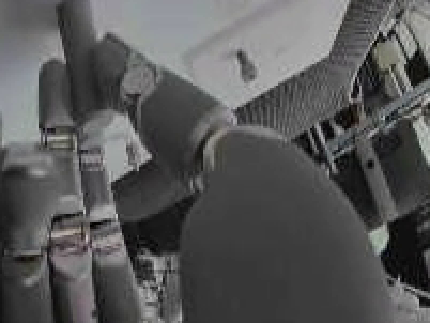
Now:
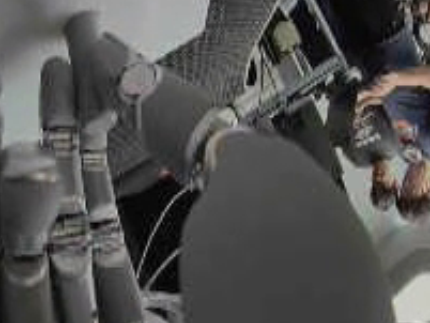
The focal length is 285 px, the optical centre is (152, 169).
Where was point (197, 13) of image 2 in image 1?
[327, 44]
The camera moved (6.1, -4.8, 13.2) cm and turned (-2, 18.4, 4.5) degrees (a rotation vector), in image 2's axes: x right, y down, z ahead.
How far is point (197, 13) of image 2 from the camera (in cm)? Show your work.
In image 1: (327, 44)
Lens distortion: too large to triangulate
Depth by eye: about 19.5 cm
